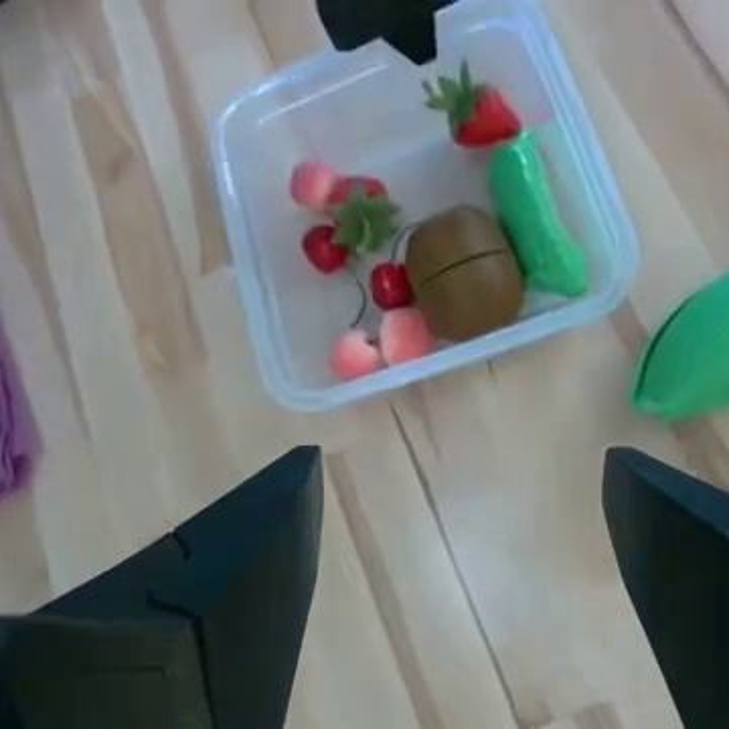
Treating the image as a 2D array with row 0 at the bottom, is the glossy red strawberry at (482, 118) in a higher-numbered row than the brown kiwi-like ball? Return JSON.
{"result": "yes"}
If the glossy red strawberry at (482, 118) is the target, which direction of camera turn would correct the aim, right or left? Return JSON.
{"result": "right"}
In a Cartesian frame with y pointing up over the image, would subtracting the y of the brown kiwi-like ball from the y of the glossy red strawberry at (482, 118) give a positive or negative number? Return JSON.
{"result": "positive"}
